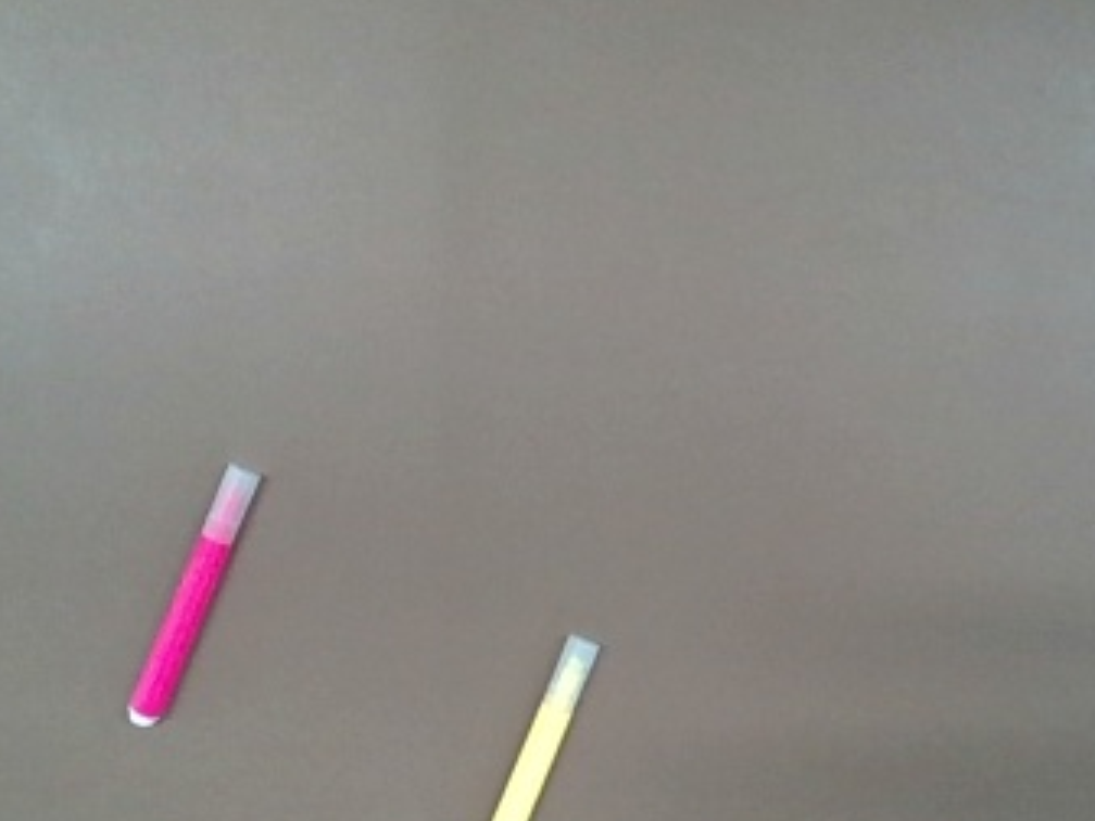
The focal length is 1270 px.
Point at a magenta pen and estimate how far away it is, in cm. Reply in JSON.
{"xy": [193, 601], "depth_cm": 59.4}
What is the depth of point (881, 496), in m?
0.598
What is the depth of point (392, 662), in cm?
60.6
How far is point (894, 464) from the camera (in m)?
0.596
